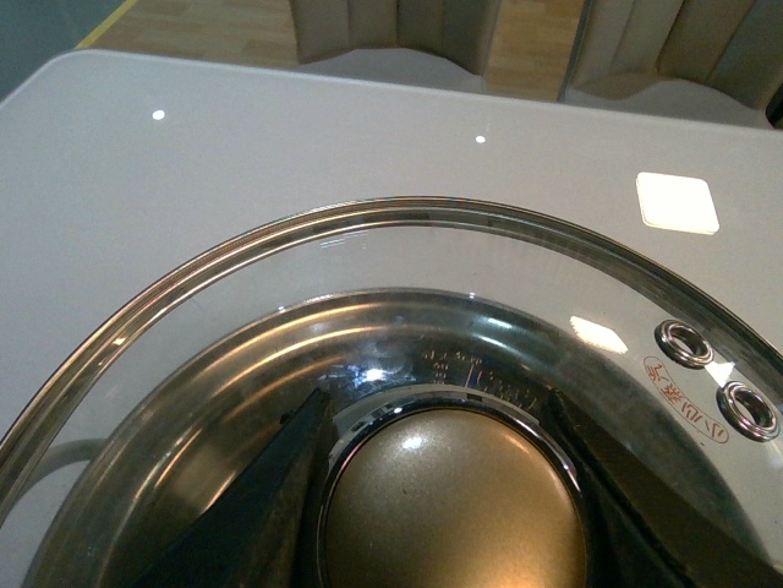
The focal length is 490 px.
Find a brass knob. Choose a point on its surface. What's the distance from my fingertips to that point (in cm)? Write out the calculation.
Where the fingertips would meet: at (433, 403), depth ≈ 10.2 cm
Brass knob: at (454, 502), depth ≈ 7.8 cm
Forward = object depth − fingertip depth = 7.8 − 10.2 = -2.4 cm
Right of the fingertips ≈ 0.1 cm
Down from the fingertips ≈ 1.1 cm
Total distance = √(forward² + right² + down²) = √((-2.4)² + 0.1² + 1.1²) = 2.6 cm
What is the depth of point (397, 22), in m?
1.174
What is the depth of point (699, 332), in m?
0.158
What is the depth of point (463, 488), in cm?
7.9
